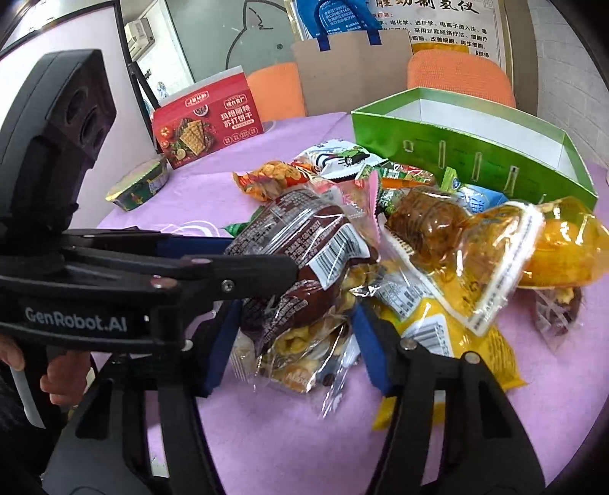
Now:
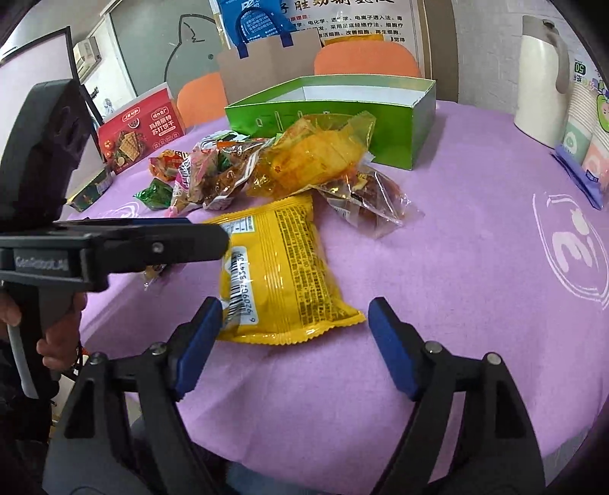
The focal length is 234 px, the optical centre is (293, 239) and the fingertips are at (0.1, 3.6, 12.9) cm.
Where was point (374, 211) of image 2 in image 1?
[567, 329]
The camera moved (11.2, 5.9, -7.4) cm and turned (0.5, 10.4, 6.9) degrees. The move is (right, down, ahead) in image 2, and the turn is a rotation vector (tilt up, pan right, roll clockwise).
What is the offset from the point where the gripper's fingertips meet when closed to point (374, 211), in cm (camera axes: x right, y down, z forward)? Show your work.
Match in image 1: (567, 329)
Lens distortion: too large to triangulate
Estimated depth ≈ 15.6 cm
Right of the camera ≈ 5.6 cm
Down from the camera ≈ -1.9 cm
Offset = (right, down, depth) - fingertips = (5.6, -1.9, 15.6) - (0.1, 3.6, 12.9) = (5.5, -5.5, 2.7) cm
If I closed now, would that point be between the fingertips? no
